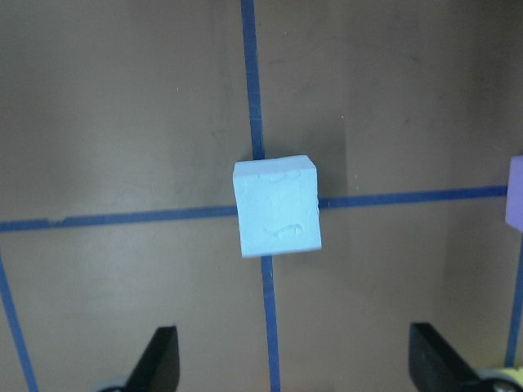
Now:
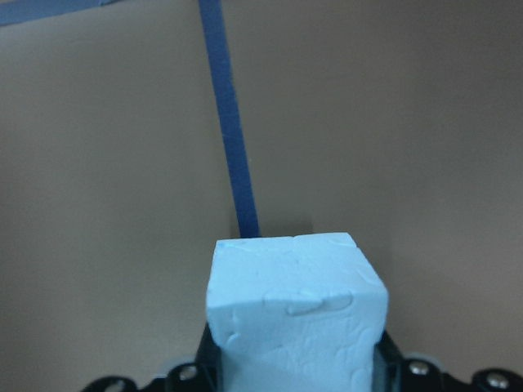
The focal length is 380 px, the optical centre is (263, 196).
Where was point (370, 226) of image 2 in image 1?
[27, 98]
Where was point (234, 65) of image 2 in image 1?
out of view
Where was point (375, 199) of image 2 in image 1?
[28, 80]
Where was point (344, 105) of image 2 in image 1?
[3, 17]
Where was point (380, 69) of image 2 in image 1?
out of view
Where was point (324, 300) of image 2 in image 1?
moved
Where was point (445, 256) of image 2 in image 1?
[75, 121]
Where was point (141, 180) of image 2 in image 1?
out of view
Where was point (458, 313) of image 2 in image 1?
[87, 159]
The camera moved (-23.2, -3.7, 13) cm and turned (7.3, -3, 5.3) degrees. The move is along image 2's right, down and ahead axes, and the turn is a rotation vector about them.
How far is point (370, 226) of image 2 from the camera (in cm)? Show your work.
Same point in image 1: (27, 98)
Lens distortion: small
Without the rotation = (27, 98) rotated by (-7.3, 3, -5.3) degrees = (53, 170)
Disparity in x = 53 - 370 = -317 px
Pixels from centre = 53 - 263 = -210 px
Depth = (focal length * move right - pixels from centre * move ahead) / disparity = (380 * (-23.2) - (-210) * 13) / (-317) = (-8816 - (-2730)) / (-317) = -6086 / (-317) = 19.2 cm
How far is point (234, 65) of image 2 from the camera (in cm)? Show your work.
Same point in image 1: out of view, so can't triangulate
Depth by eye ~ 18.0 cm
